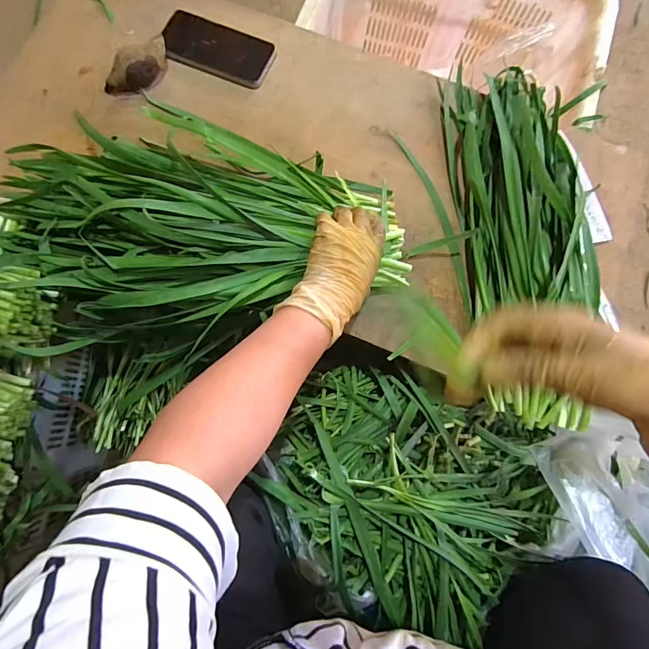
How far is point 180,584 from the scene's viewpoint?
170 millimetres

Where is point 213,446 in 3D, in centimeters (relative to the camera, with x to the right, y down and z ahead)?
(-7.0, 7.6, 23.2)

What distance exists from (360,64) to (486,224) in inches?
11.94

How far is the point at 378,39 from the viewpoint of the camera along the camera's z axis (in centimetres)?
82.4

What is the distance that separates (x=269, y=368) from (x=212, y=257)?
0.572ft

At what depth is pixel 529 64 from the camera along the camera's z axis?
77.6cm

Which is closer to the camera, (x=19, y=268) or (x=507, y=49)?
(x=19, y=268)

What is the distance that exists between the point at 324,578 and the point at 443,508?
0.517ft

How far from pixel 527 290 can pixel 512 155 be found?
0.566ft

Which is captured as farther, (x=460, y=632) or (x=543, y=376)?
(x=460, y=632)

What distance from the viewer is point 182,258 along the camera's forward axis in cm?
40.0

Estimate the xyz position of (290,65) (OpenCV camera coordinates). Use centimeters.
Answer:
(-5.1, -37.1, 55.2)

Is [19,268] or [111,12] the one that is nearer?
[19,268]

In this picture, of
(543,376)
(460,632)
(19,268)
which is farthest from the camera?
(460,632)

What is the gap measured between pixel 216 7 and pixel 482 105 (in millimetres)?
414

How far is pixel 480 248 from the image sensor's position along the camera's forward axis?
49.4 cm

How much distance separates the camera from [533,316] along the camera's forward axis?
25.3 centimetres

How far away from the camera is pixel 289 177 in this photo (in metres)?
0.46

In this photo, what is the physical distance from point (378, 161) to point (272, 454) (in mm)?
427

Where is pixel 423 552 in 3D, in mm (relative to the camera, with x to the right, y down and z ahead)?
(110, 259, 438)

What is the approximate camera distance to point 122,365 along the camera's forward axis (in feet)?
1.93

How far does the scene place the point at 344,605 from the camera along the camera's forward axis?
425 millimetres

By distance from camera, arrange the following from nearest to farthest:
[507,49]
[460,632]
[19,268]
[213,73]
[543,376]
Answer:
[543,376], [19,268], [460,632], [213,73], [507,49]
